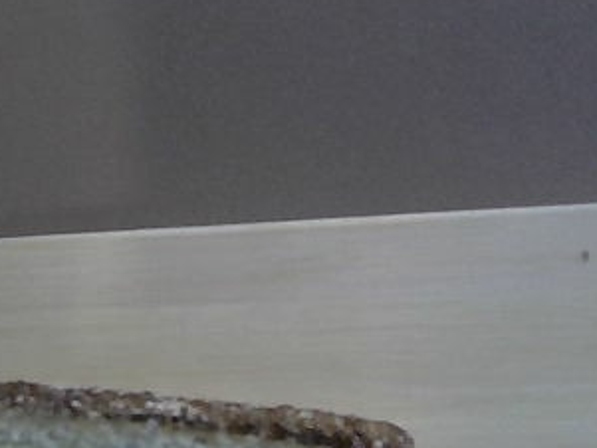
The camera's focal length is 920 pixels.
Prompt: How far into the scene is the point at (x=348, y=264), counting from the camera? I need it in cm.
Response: Around 18.8cm.

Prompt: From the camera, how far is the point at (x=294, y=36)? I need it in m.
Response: Around 0.204m.

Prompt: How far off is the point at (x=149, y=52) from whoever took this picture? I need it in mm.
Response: Around 207mm.

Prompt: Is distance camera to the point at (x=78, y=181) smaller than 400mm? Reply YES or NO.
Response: YES.

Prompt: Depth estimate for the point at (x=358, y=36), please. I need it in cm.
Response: Around 20.3cm.

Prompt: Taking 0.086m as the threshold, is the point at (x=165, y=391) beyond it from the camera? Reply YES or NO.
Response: YES.

